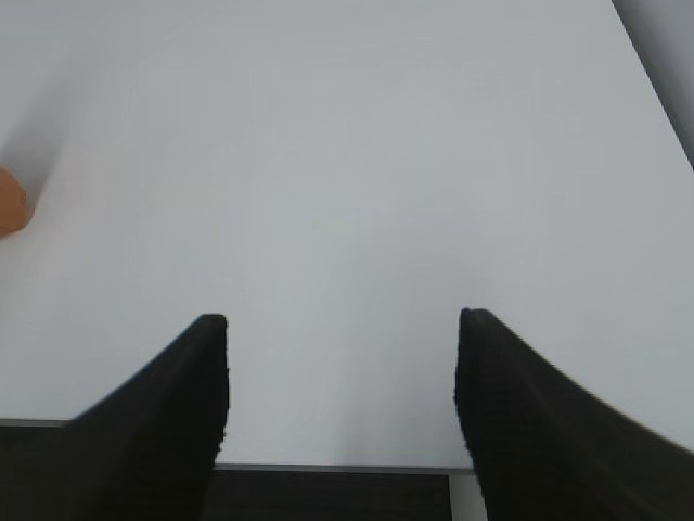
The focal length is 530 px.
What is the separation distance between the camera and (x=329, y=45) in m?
0.570

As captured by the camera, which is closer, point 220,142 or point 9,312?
point 9,312

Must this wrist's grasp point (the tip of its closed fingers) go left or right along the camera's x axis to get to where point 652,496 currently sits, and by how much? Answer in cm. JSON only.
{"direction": "right", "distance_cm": 3.4}

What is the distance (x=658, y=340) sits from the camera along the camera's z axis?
1.181ft

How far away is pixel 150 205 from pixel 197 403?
0.384 m

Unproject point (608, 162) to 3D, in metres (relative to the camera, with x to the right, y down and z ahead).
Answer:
(0.219, -0.066, 0.453)

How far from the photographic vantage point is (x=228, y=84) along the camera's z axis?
53.9 cm

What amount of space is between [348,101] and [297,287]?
0.210m

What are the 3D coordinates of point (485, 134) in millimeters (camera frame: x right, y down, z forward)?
(122, -96, 481)

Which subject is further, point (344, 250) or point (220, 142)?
point (220, 142)

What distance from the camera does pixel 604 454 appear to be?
0.068 metres

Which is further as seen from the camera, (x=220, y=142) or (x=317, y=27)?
(x=317, y=27)

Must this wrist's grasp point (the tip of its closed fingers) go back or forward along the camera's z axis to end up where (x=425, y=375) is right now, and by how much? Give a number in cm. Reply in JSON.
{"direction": "forward", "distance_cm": 23.3}

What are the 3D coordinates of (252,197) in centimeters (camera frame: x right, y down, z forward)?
(-8.3, -3.7, 45.1)

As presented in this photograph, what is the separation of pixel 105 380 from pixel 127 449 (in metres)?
0.329

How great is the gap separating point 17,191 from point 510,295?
38.9 centimetres

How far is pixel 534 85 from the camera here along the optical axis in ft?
1.691

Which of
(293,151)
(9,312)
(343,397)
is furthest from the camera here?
(293,151)

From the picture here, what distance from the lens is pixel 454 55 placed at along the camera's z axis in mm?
548

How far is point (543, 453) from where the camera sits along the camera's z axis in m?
0.075

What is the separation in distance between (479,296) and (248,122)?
0.891 ft

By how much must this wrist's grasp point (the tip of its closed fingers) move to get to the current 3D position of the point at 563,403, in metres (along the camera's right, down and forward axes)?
(0.033, -0.001, -0.040)

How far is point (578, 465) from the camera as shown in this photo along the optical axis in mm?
65

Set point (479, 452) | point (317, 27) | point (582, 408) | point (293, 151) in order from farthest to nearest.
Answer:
point (317, 27) → point (293, 151) → point (479, 452) → point (582, 408)

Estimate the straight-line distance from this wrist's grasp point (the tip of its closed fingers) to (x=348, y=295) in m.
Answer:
0.271

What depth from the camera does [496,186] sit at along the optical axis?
44.5 centimetres

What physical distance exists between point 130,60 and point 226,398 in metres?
0.546
